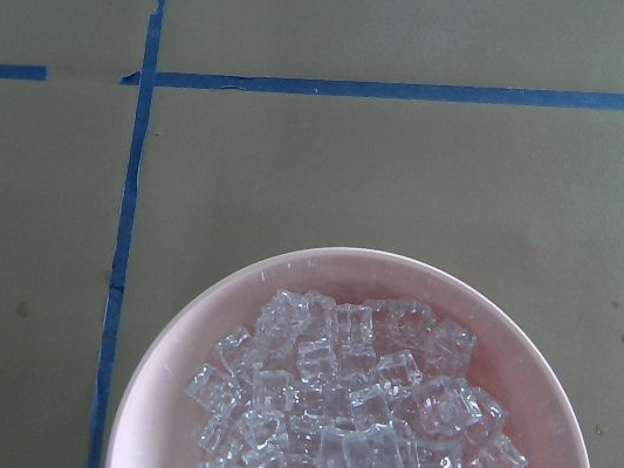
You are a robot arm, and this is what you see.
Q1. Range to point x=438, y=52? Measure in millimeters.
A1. 341 mm

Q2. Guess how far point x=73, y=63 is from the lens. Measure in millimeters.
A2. 370 mm

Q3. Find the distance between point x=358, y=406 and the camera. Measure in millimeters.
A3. 280 mm

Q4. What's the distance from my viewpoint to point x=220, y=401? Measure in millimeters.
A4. 291 mm

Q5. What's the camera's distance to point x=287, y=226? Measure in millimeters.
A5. 342 mm

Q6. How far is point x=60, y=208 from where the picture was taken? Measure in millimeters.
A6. 361 mm

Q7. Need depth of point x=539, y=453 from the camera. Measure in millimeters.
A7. 244 mm

